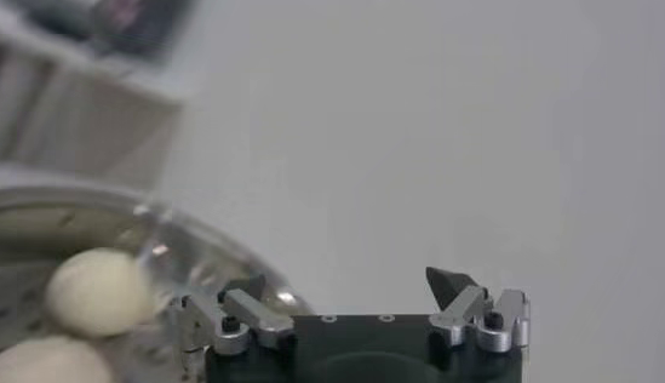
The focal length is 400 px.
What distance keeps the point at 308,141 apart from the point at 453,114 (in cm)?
25.5

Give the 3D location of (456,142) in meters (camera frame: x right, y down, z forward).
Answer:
(0.173, -0.068, 0.557)

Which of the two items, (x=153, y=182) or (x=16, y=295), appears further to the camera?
(x=153, y=182)

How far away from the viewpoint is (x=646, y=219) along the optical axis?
42.3 centimetres

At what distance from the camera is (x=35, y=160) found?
1217mm

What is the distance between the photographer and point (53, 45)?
69.4 cm

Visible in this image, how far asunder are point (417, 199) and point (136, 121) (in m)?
0.772

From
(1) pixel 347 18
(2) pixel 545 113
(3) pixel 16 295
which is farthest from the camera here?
(1) pixel 347 18

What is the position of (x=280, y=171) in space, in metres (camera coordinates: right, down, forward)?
(-0.094, -0.036, 0.721)

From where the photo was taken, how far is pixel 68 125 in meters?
1.189

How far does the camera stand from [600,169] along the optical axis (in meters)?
0.449

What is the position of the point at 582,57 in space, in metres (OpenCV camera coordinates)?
(0.301, -0.161, 0.476)

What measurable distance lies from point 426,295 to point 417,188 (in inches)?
5.85

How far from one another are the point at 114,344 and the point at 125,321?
0.74 inches

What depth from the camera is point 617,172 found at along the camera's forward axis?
0.441 meters

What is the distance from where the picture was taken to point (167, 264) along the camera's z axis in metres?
0.391

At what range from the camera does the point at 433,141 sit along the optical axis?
22.68 inches

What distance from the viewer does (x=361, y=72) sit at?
66.8cm

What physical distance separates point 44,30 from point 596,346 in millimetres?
988

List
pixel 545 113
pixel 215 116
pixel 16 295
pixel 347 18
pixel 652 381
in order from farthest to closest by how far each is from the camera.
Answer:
pixel 215 116
pixel 347 18
pixel 545 113
pixel 652 381
pixel 16 295

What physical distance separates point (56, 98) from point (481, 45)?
4.098 ft

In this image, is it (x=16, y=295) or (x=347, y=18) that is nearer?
(x=16, y=295)

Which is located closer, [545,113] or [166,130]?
[545,113]
